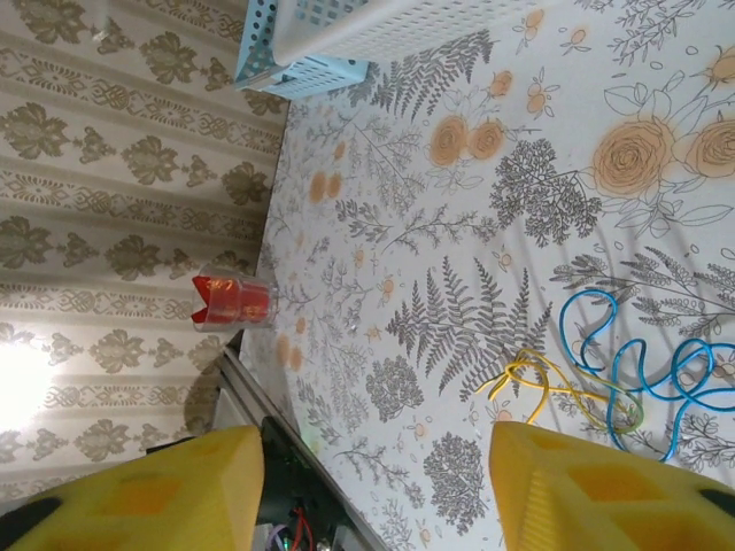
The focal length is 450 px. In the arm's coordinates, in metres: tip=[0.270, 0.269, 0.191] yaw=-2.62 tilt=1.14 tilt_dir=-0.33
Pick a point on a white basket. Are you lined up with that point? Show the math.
White basket: at (356, 29)
Where the gripper would land if lowered vertically: (714, 425)
Error right in the image ≈ -0.101 m
Error up in the image ≈ 0.240 m
Image right, in the arm's axes = (cos(yaw), sin(yaw)) = (cos(-2.62), sin(-2.62)) = (-0.867, -0.498)
Image up, in the arm's axes = (-sin(yaw), cos(yaw)) = (0.498, -0.867)
Move = error right · image right + error up · image up = -0.101 · (-0.867, -0.498) + 0.240 · (0.498, -0.867) = (0.207, -0.158) m
Target = tip + move = (0.270, 0.269) + (0.207, -0.158) = (0.477, 0.111) m
Distance to move = √(0.207² + (-0.158)²) = 0.260 m
Lined up (within 0.02 m)? 0.260 ≥ 0.02, so no
